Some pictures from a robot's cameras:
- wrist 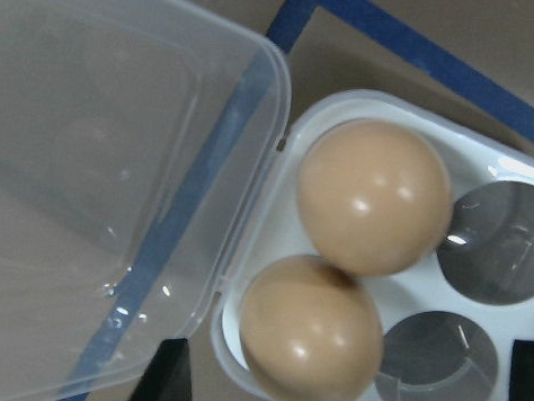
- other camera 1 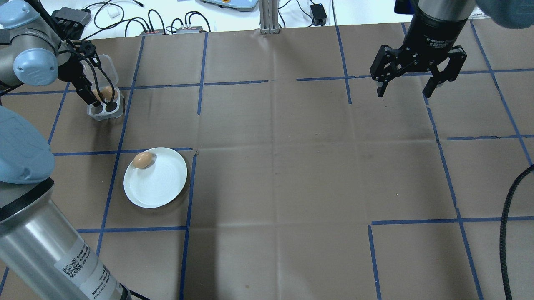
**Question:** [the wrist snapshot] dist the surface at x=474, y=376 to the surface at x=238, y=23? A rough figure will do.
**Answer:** 14 centimeters

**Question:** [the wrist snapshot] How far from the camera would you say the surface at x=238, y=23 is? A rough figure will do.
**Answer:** 17 centimeters

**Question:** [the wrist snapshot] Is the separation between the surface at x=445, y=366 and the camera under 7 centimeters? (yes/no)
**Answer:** No

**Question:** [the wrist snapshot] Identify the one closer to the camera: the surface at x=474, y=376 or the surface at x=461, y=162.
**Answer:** The surface at x=461, y=162

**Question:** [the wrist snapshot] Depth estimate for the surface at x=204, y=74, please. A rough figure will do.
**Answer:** 18 centimeters

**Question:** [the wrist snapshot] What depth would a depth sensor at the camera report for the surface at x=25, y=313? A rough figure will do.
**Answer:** 20 centimeters

